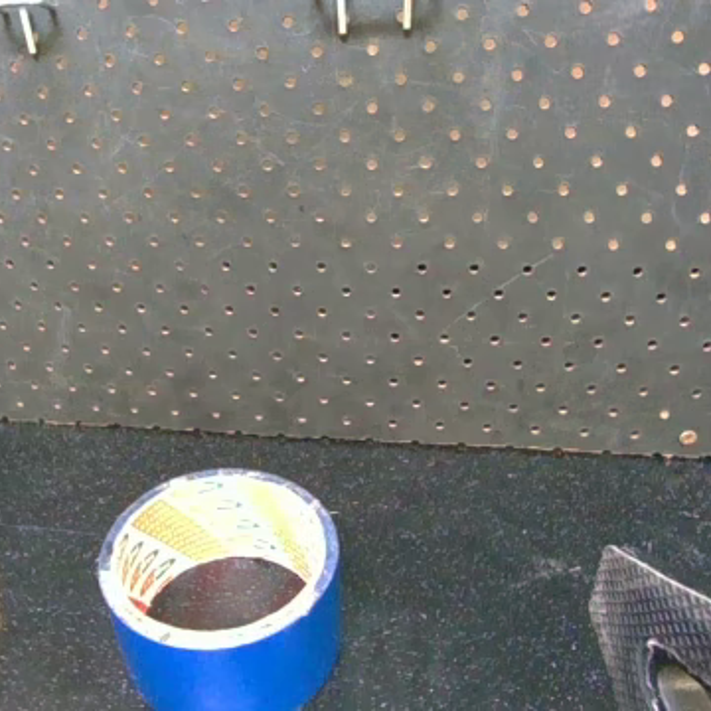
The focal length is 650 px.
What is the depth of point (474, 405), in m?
0.353
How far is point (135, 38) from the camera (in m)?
0.308
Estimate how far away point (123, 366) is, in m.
0.384
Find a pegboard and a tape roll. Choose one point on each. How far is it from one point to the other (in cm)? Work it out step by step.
Pegboard: pixel (530, 224), depth ≈ 30.9 cm
Tape roll: pixel (218, 559), depth ≈ 30.4 cm
Difference across the image ≈ 21.8 cm
Depth difference = 30.9 - 30.4 = 0.5 cm
Total distance = sqrt(difference across the image^2 + depth difference^2) = sqrt(21.8^2 + 0.5^2) = 21.8 cm
